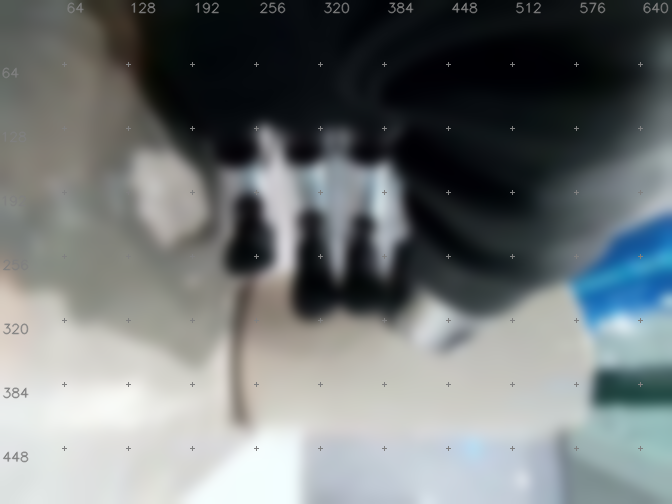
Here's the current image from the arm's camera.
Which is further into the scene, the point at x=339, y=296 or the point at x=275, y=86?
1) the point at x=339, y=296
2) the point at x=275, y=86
1
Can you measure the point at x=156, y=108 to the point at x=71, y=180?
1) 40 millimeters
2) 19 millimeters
1
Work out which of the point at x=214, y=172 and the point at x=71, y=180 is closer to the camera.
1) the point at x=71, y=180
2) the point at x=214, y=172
1
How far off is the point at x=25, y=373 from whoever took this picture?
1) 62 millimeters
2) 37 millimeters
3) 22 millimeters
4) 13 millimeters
1
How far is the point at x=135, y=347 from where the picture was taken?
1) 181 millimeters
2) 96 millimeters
2
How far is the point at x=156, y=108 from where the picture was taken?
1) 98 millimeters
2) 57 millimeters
1
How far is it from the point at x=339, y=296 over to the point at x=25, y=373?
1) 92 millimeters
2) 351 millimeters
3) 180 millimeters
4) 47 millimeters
1
